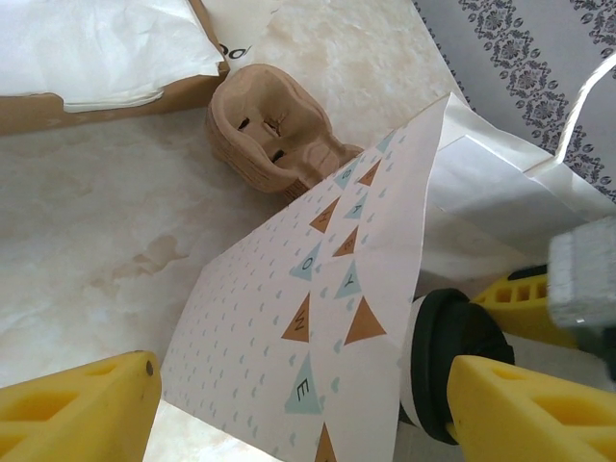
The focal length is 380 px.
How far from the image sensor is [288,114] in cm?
37.2

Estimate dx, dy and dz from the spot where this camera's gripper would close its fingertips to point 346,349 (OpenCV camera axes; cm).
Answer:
(1.0, -0.5, 0.1)

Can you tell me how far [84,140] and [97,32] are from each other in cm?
8.7

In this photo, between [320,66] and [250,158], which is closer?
[250,158]

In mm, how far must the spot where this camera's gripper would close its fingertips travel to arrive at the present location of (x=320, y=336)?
16

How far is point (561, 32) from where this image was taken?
1.928 feet

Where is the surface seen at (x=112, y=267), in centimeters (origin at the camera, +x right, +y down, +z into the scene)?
(-15.2, 2.6, 30.2)

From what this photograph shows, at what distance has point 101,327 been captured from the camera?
0.936 ft

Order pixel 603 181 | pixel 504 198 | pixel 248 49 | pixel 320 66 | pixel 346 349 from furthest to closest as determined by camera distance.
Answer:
1. pixel 603 181
2. pixel 320 66
3. pixel 248 49
4. pixel 504 198
5. pixel 346 349

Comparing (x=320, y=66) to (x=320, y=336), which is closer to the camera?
(x=320, y=336)

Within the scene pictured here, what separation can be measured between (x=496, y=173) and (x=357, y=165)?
0.184ft

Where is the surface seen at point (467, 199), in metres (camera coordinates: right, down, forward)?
(0.075, -0.016, 0.170)

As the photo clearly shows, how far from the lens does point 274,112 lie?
1.230ft

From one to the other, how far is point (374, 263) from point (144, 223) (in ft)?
0.888

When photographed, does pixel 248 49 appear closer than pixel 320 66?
Yes

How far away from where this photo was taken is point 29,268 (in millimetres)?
274

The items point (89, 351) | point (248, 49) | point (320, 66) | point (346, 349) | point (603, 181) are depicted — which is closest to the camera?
point (346, 349)

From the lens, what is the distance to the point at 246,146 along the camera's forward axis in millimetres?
312

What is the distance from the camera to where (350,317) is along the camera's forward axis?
10.0 cm

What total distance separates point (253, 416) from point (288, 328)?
0.030m

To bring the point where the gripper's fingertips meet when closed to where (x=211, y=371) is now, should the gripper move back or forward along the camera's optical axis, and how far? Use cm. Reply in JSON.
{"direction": "forward", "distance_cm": 8.1}

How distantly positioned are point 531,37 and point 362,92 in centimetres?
33.7

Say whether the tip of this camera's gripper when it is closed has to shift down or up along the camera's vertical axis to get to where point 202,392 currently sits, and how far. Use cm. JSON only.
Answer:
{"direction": "down", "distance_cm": 3.9}

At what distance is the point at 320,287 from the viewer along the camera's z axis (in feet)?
0.397

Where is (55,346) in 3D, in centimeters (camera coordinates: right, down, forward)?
(-17.6, 8.0, 26.8)

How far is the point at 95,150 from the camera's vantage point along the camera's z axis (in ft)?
1.057

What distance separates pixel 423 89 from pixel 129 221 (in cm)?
49.4
